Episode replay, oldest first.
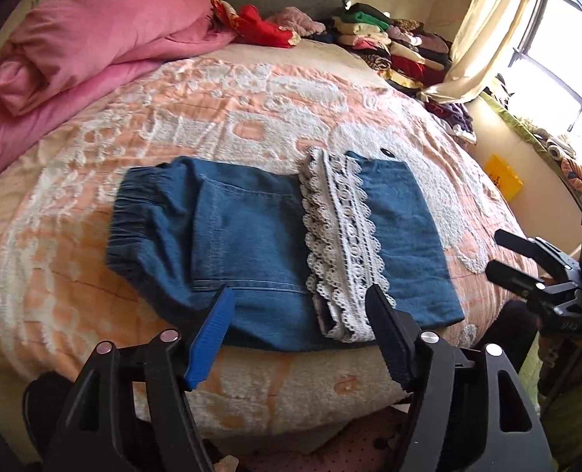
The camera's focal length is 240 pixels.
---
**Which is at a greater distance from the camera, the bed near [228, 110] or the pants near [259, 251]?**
the bed

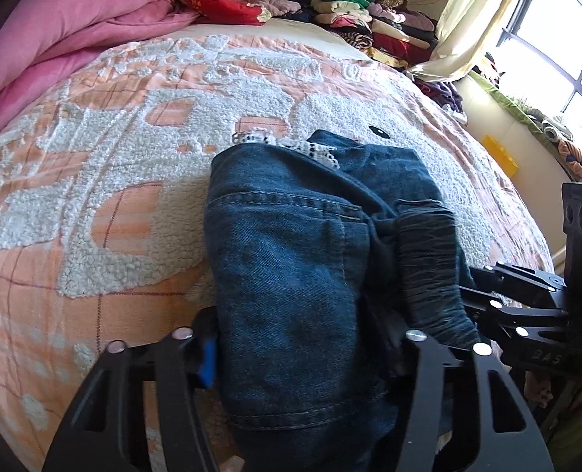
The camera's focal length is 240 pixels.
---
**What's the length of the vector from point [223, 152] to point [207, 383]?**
about 113 mm

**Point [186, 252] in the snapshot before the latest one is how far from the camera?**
about 157 mm

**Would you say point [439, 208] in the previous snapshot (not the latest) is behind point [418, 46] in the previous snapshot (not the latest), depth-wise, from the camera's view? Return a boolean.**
false

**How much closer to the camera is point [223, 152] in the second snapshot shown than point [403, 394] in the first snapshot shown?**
82 mm

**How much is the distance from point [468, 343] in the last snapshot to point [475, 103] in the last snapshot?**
about 1915 mm

